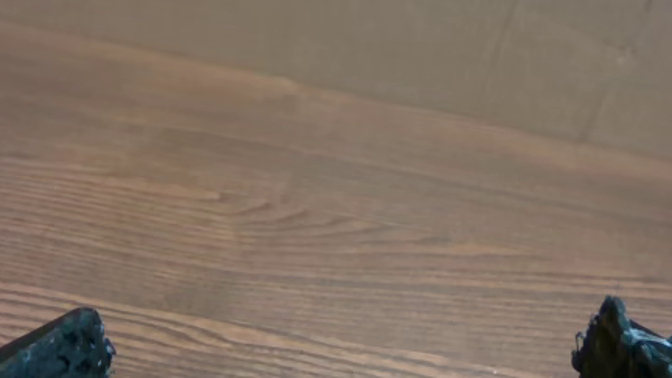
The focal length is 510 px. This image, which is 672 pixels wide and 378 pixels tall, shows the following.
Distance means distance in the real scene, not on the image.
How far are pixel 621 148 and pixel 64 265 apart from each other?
0.631 meters

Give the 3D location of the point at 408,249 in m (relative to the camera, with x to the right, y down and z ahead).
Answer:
(0.056, 0.046, 0.390)

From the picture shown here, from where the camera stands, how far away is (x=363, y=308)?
33.2cm

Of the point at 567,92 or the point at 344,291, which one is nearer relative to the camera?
the point at 344,291

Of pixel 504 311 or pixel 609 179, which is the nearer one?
pixel 504 311

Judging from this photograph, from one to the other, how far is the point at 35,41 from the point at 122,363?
45.4cm

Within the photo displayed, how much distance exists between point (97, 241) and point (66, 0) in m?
0.394

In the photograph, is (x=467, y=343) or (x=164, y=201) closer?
(x=467, y=343)

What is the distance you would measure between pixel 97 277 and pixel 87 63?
32.5 centimetres

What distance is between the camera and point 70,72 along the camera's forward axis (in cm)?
52.1

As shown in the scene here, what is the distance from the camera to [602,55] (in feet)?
1.888

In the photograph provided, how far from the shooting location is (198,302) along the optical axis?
0.311 metres

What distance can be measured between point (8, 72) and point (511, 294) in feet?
1.654

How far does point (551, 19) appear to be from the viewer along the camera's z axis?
55.9 cm

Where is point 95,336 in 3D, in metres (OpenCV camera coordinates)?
(-0.044, 0.027, 0.096)

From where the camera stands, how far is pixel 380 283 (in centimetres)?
35.4

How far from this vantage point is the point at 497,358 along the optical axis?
0.318m

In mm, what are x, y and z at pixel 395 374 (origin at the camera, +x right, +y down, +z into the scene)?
(35, 106, 296)

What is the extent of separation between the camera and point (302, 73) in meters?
0.615

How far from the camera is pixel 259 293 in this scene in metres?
0.326

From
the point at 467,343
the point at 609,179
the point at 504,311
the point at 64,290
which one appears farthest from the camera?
the point at 609,179

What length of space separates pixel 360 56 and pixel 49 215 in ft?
1.244

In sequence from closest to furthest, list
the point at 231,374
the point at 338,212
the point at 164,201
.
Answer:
the point at 231,374, the point at 164,201, the point at 338,212
